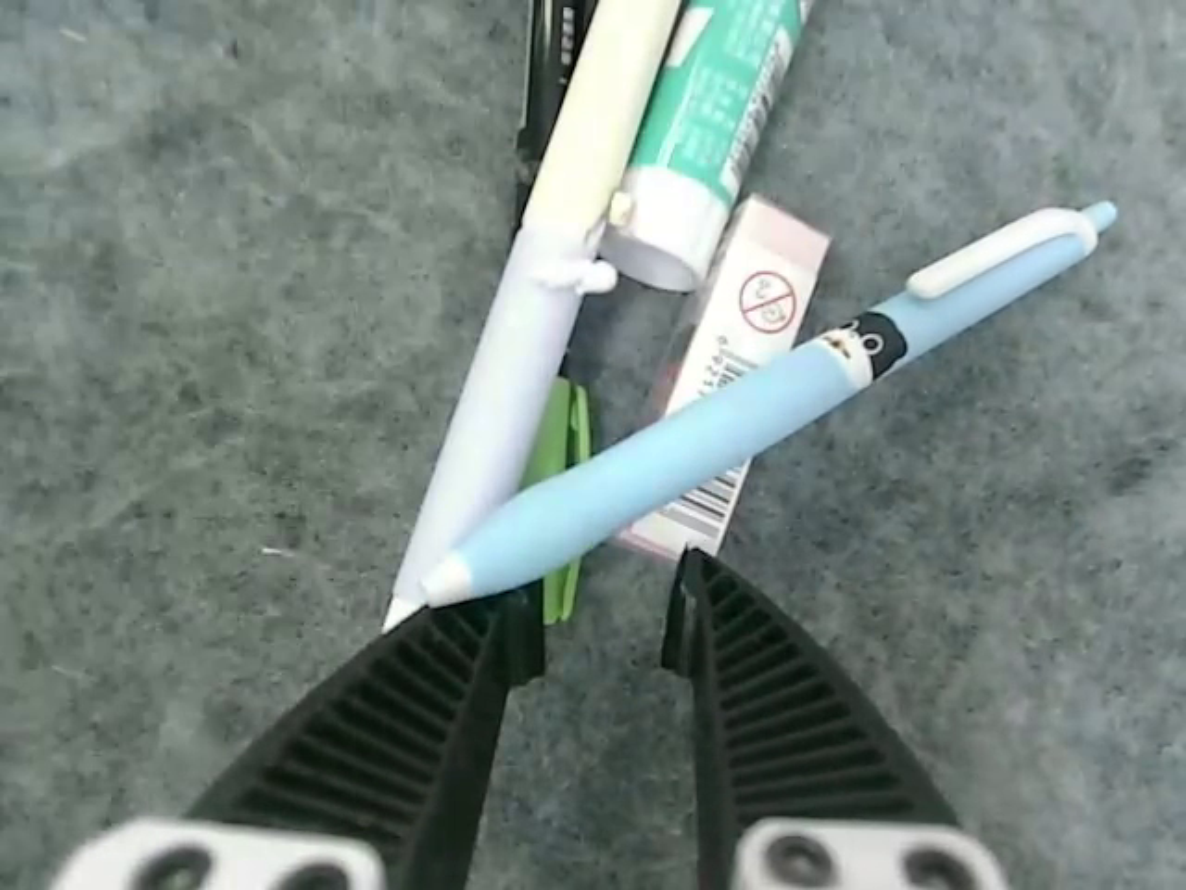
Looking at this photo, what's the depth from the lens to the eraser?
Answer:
12.9 cm
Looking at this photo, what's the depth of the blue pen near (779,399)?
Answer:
12.1 cm
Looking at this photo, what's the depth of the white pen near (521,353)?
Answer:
11.7 cm
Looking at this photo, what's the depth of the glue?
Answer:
12.7 cm
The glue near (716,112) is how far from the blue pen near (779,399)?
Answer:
4.5 cm
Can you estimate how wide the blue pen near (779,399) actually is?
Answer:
1.1 cm
